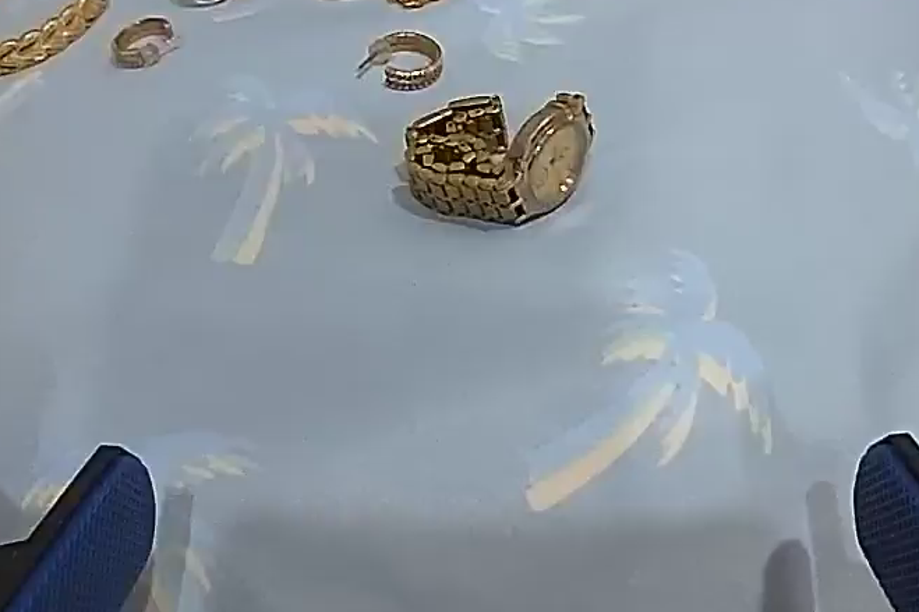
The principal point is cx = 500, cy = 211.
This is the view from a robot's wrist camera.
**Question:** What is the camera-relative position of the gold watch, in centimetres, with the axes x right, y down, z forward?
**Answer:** -0.8, -1.0, 17.2

